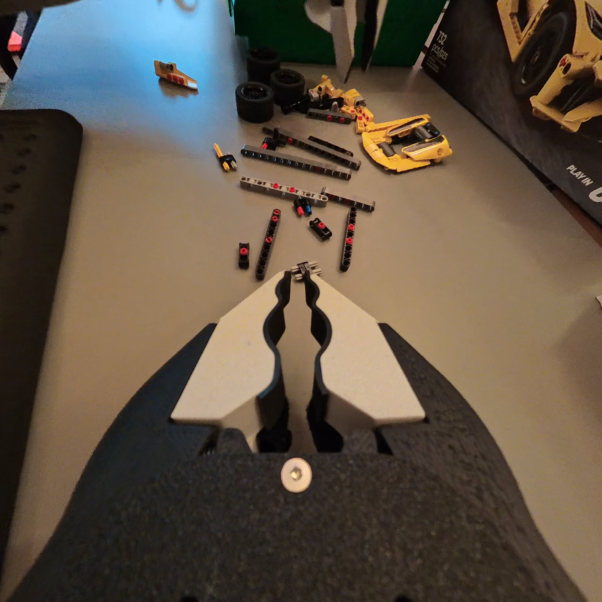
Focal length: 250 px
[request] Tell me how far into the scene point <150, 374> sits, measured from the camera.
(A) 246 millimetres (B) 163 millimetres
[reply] B
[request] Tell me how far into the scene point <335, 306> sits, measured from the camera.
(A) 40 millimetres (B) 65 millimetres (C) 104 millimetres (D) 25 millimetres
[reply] C
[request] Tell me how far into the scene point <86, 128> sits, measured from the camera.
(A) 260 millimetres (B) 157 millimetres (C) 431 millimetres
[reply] A
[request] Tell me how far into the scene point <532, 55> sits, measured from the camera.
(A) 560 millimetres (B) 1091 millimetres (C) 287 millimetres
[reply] C
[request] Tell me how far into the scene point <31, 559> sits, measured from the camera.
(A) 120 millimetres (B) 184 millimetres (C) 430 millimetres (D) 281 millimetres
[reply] A
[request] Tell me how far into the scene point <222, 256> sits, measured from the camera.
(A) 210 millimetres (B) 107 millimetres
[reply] A
